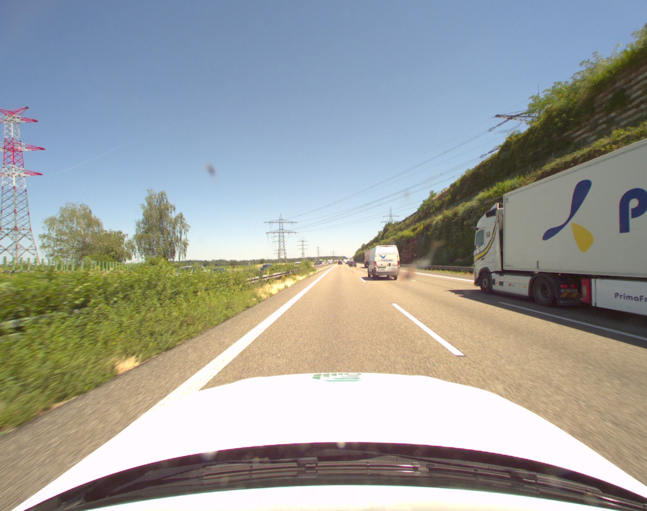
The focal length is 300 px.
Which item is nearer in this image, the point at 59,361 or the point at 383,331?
the point at 59,361

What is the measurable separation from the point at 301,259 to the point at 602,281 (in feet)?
117

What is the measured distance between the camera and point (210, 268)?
11129 millimetres

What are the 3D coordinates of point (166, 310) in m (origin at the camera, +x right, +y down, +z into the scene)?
(-3.42, 1.19, 6.75)

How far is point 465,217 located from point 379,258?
2270 centimetres

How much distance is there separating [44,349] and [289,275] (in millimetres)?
24158

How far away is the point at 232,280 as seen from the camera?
10.7 metres

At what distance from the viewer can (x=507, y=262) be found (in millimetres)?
11525

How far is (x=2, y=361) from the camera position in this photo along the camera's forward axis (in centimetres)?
371

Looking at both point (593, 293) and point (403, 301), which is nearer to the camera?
point (593, 293)

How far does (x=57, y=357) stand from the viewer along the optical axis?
3.68 metres

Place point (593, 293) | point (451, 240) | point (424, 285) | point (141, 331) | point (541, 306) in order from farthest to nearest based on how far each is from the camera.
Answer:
point (451, 240), point (424, 285), point (541, 306), point (593, 293), point (141, 331)

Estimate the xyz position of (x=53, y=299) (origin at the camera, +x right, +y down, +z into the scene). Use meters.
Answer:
(-4.19, 0.67, 4.86)

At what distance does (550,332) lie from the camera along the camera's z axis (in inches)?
234

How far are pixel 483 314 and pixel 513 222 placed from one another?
4.89 meters

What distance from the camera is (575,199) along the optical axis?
8090 millimetres

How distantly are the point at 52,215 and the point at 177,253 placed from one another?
16.2m

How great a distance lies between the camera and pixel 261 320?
7.90 m

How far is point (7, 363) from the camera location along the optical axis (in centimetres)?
356

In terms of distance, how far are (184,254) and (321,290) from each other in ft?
144

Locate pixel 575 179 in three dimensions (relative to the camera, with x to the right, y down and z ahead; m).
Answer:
(6.93, -2.05, 8.07)

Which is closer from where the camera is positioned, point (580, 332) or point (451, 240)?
point (580, 332)

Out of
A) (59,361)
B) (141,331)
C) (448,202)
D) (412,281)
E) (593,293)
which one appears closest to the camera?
(59,361)
